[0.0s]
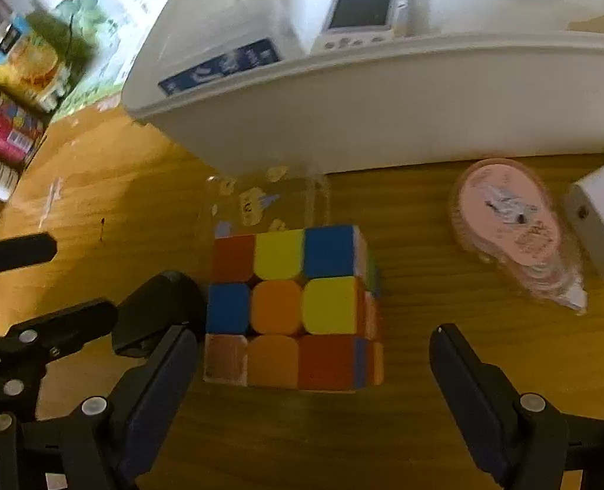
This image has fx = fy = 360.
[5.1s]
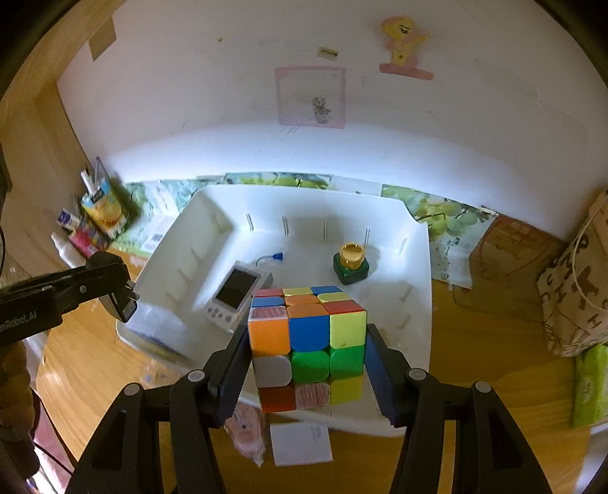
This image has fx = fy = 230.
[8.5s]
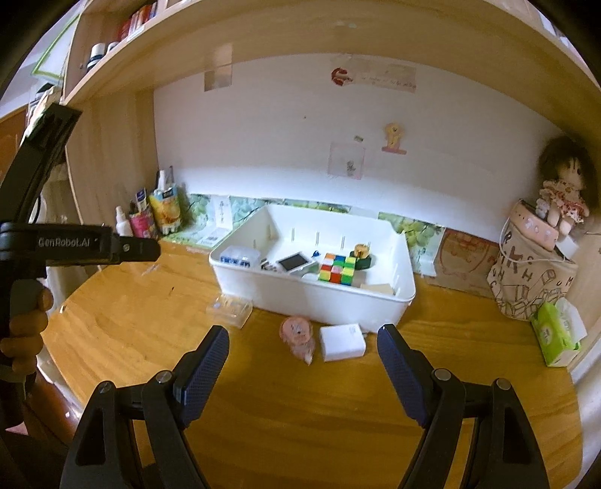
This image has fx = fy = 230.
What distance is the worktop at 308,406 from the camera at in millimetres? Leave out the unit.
243

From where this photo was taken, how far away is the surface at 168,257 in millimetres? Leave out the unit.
496

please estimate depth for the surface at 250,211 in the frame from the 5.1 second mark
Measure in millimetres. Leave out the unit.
336

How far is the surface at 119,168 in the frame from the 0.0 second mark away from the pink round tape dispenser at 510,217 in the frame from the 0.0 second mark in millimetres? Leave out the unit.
276

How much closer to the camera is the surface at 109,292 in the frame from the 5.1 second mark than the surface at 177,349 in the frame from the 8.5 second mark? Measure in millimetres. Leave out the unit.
181

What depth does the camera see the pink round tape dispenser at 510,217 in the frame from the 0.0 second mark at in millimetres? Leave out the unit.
134

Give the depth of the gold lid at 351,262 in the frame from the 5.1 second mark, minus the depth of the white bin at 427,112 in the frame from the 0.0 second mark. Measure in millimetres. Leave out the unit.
143

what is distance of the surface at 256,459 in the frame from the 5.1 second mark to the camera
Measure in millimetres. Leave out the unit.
178

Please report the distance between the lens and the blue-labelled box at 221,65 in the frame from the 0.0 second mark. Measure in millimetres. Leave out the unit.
126

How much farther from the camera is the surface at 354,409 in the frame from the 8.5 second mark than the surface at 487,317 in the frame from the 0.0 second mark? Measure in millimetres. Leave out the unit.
98

